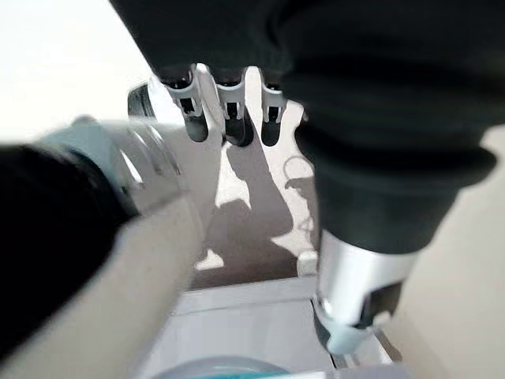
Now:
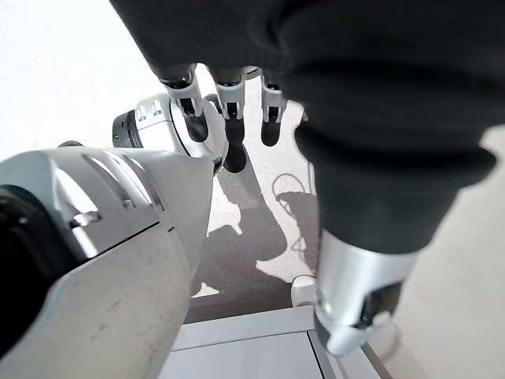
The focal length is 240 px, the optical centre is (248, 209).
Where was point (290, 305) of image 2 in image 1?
[296, 275]
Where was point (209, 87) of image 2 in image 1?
hidden
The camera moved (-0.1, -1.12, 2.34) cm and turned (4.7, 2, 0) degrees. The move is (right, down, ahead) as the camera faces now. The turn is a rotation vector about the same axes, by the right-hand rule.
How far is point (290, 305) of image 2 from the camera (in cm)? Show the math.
Same point in image 1: (296, 275)
Lens distortion: small
With the camera's turn undone = (296, 275) rotated by (-4.7, -2, 0) degrees = (288, 296)
Shift in y = 296 − 305 = -9 px, too small to triangulate
Depth by eye ≈ 75.8 cm
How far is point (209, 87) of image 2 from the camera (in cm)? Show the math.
Same point in image 1: hidden, so can't triangulate
Depth by eye ≈ 63.7 cm
